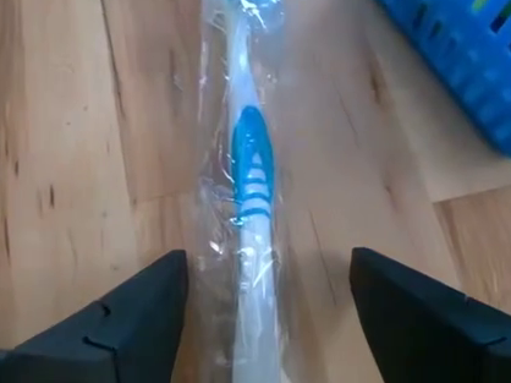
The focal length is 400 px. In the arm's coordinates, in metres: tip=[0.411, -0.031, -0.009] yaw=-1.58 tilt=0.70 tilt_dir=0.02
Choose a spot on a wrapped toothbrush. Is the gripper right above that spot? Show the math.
Wrapped toothbrush: at (248, 219)
Spot straight below the gripper: (275, 262)
Gap right in the picture ~ -0.007 m
Gap up in the picture ~ 0.008 m
Picture right, in the arm's axes = (cos(yaw), sin(yaw)) = (cos(-1.58), sin(-1.58)) = (-0.009, -1.000)
Picture up, in the arm's axes = (-sin(yaw), cos(yaw)) = (1.000, -0.009)
Move = gap right * picture right + gap up * picture up = -0.007 * (-0.009, -1.000) + 0.008 * (1.000, -0.009) = (0.008, 0.007) m
Target = tip + move = (0.411, -0.031) + (0.008, 0.007) = (0.419, -0.024) m
Length of the move = sqrt(0.008**2 + 0.007**2) = 0.011 m
Lined up (within 0.02 m)? 0.011 < 0.02, so yes
